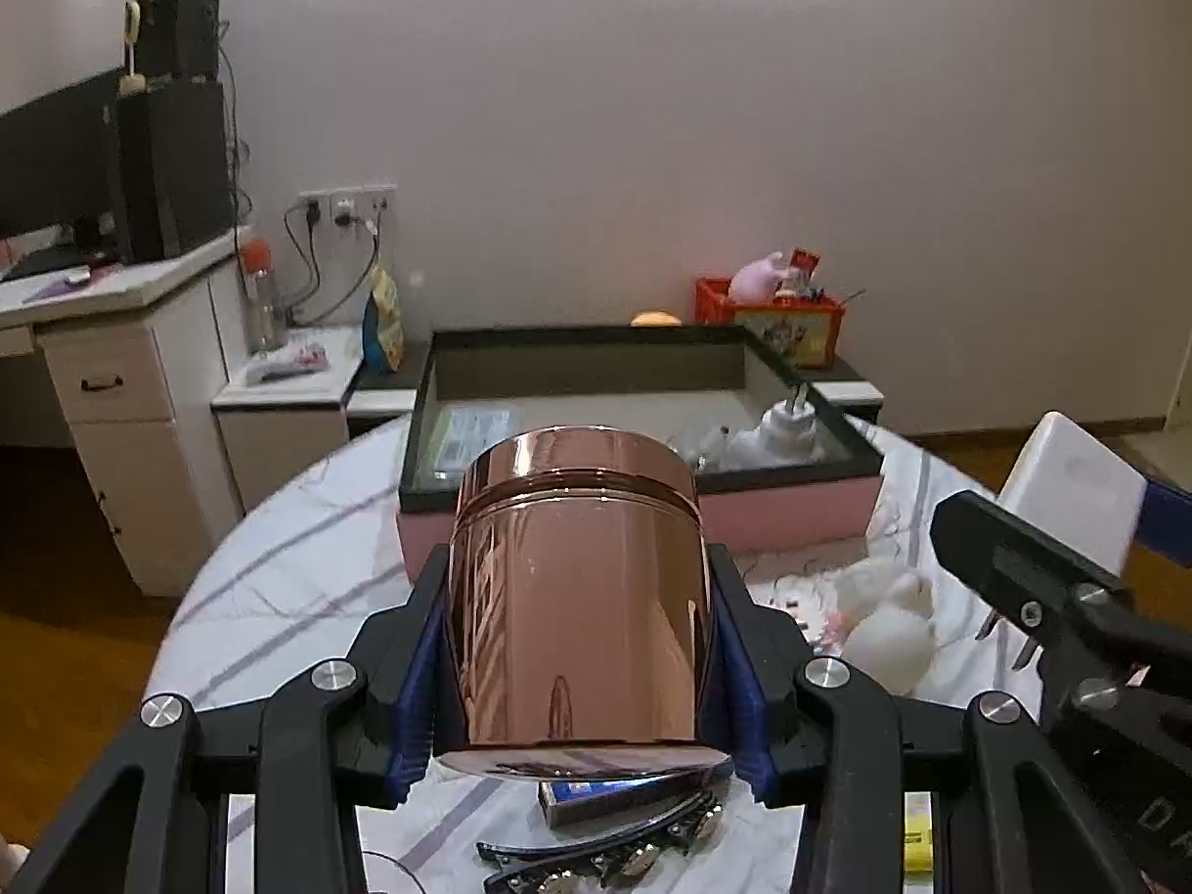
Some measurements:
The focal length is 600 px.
Let me know whether the shiny copper-coloured round tin exceeds 1 in in width. Answer yes or no.
=> yes
distance from camera to the block? No need to be exact.
=> approximately 4 in
Which one is closer up, the small blue box or the white plush toy?
=> the small blue box
